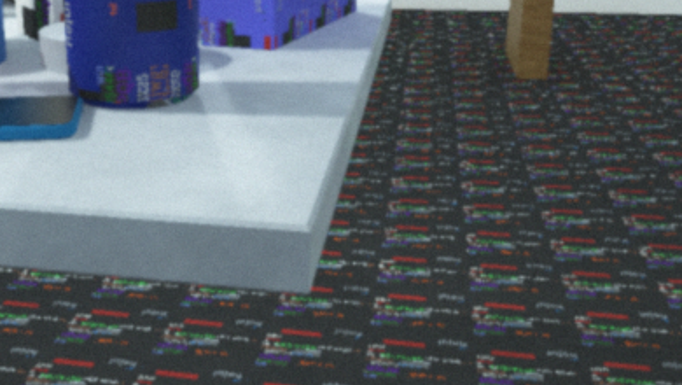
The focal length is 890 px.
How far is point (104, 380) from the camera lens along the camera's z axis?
136.5 centimetres

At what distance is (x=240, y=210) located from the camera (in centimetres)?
35.9

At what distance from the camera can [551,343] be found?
155.5 cm

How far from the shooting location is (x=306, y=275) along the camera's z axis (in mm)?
352

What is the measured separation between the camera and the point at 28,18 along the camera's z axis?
711 mm

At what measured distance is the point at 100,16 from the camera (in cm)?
48.1

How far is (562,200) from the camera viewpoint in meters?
2.218
